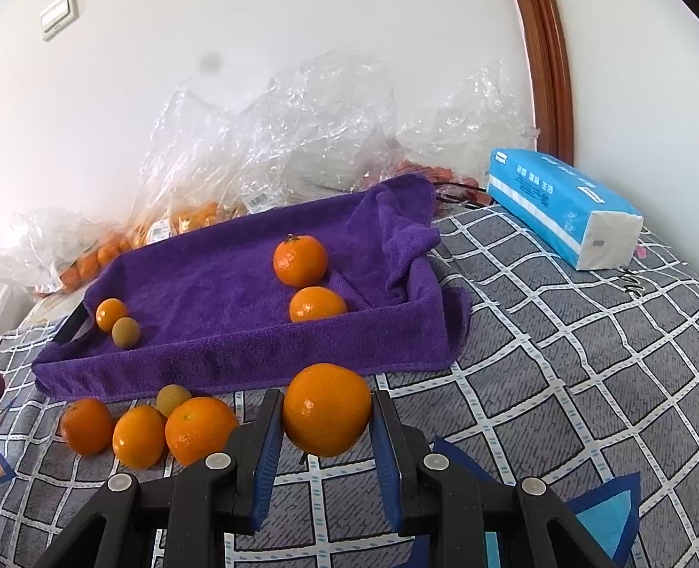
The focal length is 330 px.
<question>depth from camera for point (282,159)
A: 8.4 cm
B: 17.3 cm
C: 35.7 cm
D: 73.9 cm</question>
<answer>C</answer>
<question>Which one is more distant from the lens: point (362,98) or the blue tissue pack at (561,206)?
A: point (362,98)
B: the blue tissue pack at (561,206)</question>
<answer>A</answer>
<question>From the camera, how far is point (84,528)?
A: 3.7 cm
B: 7.3 cm</question>
<answer>A</answer>
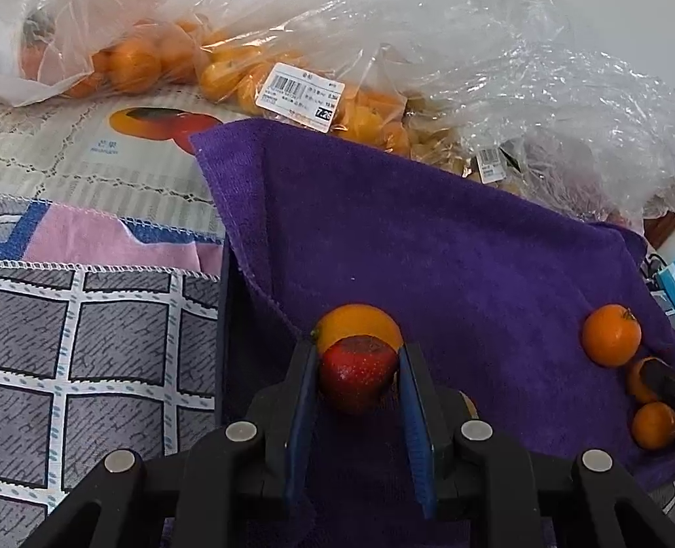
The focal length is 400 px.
<question>depth from camera for the strawberry at (357,370)
A: 10.7 cm
B: 6.3 cm
C: 3.7 cm
D: 2.2 cm</question>
<answer>A</answer>
<question>Which one is more distant from the lens: the purple towel at (427,242) or point (492,42)?
A: the purple towel at (427,242)
B: point (492,42)</question>
<answer>B</answer>
<question>From the camera, how far is point (423,342)?
A: 18.4 cm
B: 33.5 cm</question>
<answer>A</answer>
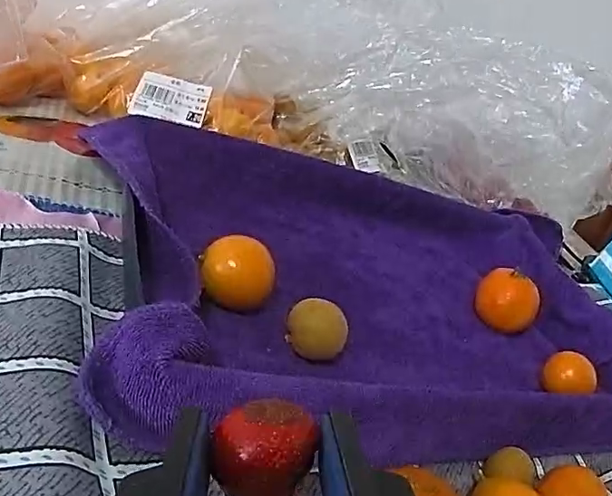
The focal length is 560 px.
<question>depth from camera for the red apple at (265,451)
A: 15.0 cm
B: 22.2 cm
C: 10.2 cm</question>
<answer>C</answer>
<question>Which one is more distant from the lens: the dull yellow-brown fruit at (317,329) or point (300,444)?
A: point (300,444)
B: the dull yellow-brown fruit at (317,329)</question>
<answer>B</answer>
<question>From the camera, how far is point (106,411)?
A: 77.4 cm
B: 16.3 cm
C: 168.8 cm
D: 35.5 cm</question>
<answer>B</answer>
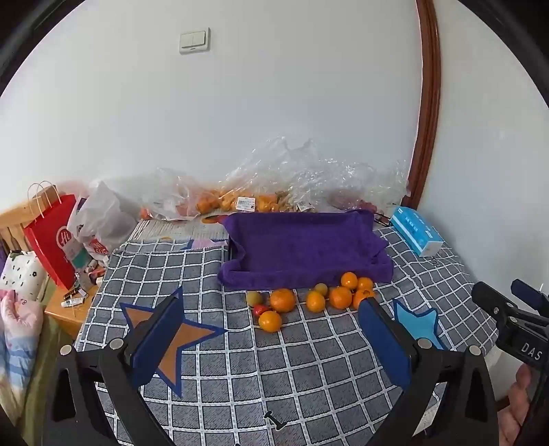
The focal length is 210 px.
<question>depth from camera for point (315,220)
A: 52.8 cm
B: 25.7 cm
C: 12.5 cm</question>
<answer>A</answer>
<question>Which one is more distant from the lens: point (430,202) or the purple-lined tray at (302,247)?
A: point (430,202)
B: the purple-lined tray at (302,247)</question>
<answer>A</answer>
<question>From the camera, how far is point (255,86)?
A: 47.6 cm
B: 8.5 cm
C: 15.1 cm
D: 26.9 cm</question>
<answer>A</answer>
